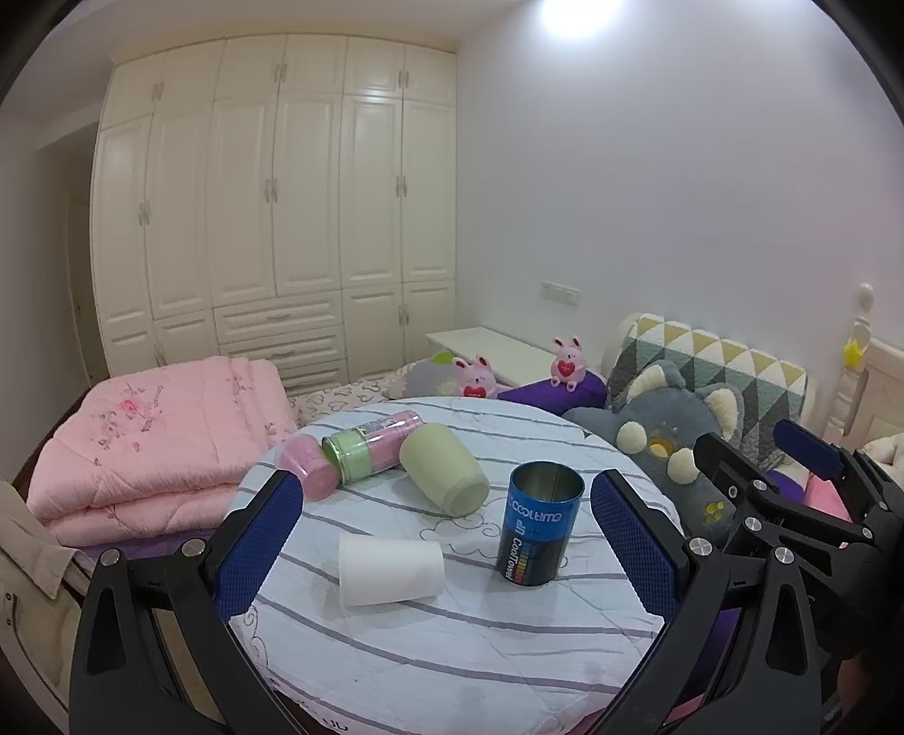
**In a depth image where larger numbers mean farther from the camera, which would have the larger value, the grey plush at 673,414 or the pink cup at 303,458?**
The grey plush.

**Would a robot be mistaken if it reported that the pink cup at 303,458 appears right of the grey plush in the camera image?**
Yes.

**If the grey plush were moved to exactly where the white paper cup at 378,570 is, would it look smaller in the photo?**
No.

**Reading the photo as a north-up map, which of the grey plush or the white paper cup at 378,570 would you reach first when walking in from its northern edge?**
The grey plush.

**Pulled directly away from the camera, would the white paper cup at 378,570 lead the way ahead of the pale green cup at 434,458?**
No.

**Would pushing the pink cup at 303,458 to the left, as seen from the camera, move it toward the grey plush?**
No.

